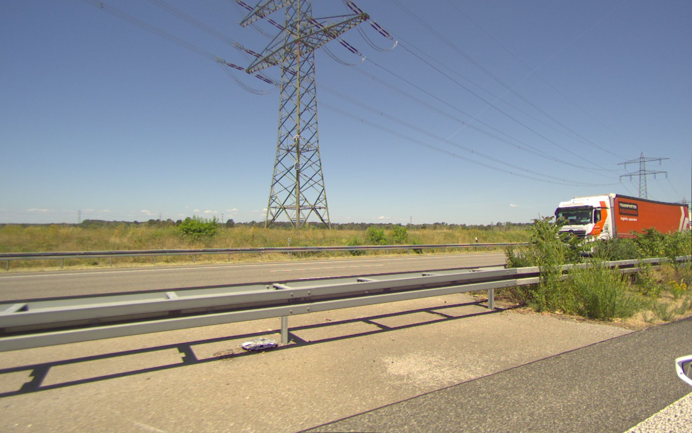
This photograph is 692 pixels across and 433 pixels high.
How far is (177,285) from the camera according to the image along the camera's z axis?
933cm

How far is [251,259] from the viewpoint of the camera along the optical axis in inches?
838

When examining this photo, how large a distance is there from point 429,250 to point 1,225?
28.5m

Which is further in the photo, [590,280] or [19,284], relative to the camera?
[19,284]

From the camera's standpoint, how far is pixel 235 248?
21.5m

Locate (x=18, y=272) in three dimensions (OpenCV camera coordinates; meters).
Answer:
(-13.19, 2.04, 14.19)

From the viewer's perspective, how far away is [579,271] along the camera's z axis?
19.5 ft

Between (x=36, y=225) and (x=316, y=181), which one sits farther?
(x=316, y=181)

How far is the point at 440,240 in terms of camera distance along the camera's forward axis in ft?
112

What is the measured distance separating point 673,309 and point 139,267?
58.4ft

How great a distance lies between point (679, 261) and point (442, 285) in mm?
7688

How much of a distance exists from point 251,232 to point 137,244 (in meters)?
7.37

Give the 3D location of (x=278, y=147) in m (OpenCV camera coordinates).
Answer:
(-9.04, -8.98, 46.02)

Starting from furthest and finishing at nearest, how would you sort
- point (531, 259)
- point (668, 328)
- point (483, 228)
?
1. point (483, 228)
2. point (531, 259)
3. point (668, 328)

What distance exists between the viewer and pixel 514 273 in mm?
6490

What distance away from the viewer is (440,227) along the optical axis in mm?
37667

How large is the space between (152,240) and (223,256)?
4.67m

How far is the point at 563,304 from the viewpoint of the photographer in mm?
6199

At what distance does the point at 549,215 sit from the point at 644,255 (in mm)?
3016

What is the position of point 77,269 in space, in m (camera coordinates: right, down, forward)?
(-11.32, 2.03, 14.82)

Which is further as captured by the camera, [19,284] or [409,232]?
[409,232]

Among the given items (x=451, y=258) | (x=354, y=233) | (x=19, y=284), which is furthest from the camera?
(x=354, y=233)

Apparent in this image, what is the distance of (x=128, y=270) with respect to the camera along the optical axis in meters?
14.6
